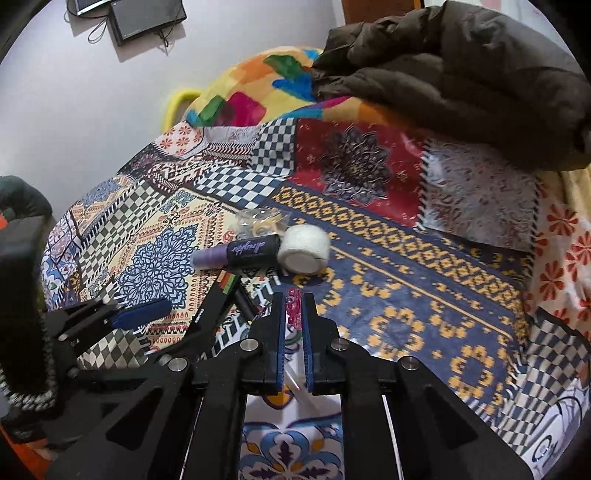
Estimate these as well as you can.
Who's closer to the camera, point (x=358, y=141) or point (x=320, y=350)?
A: point (x=358, y=141)
B: point (x=320, y=350)
-> B
Range to point (x=371, y=254)?
A: 18.3 cm
B: 5.9 cm
C: 10.4 cm
D: 32.3 cm
-> A
please estimate depth for point (x=326, y=316)
A: 30.9 cm
B: 4.3 cm
C: 8.2 cm
D: 15.9 cm
-> D
